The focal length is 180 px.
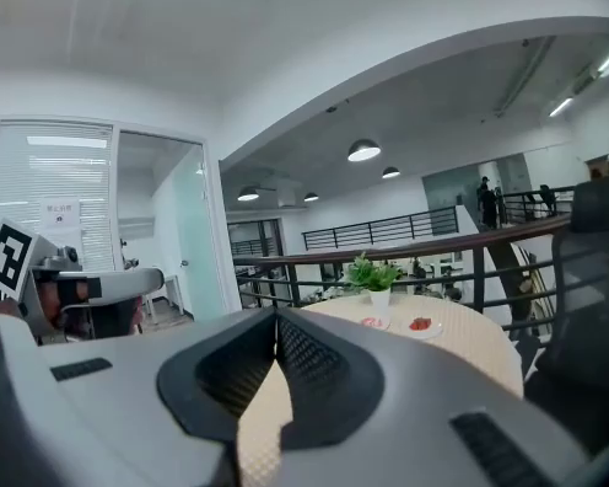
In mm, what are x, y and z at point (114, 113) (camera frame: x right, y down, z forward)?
(-1755, -1189, 904)

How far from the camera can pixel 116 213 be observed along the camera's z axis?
0.99 meters

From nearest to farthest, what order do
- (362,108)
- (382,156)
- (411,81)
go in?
(411,81)
(362,108)
(382,156)

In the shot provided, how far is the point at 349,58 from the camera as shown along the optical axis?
3.107ft

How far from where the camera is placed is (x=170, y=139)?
140.5cm

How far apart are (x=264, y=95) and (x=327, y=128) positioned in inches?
122.47

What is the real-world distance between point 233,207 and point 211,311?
13.082ft

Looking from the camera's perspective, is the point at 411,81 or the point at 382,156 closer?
the point at 411,81

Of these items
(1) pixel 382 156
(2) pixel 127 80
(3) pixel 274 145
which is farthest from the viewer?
(1) pixel 382 156

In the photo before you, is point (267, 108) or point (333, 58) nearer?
point (333, 58)

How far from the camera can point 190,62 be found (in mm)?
1451

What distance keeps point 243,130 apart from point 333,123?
10.201ft

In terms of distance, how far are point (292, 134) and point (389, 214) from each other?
467.7 centimetres

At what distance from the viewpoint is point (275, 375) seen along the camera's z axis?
22.81 inches

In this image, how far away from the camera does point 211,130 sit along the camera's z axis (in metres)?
1.77

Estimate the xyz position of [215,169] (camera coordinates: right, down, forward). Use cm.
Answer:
(-100.0, -83.8, 181.2)

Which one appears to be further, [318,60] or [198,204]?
[198,204]

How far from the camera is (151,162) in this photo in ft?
4.37

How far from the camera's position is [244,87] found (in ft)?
5.11

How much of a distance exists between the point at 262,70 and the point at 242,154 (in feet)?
3.14

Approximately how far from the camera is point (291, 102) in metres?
1.28

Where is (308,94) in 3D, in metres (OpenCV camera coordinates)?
(0.073, -1.162, 1.178)

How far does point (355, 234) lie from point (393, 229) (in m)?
1.54
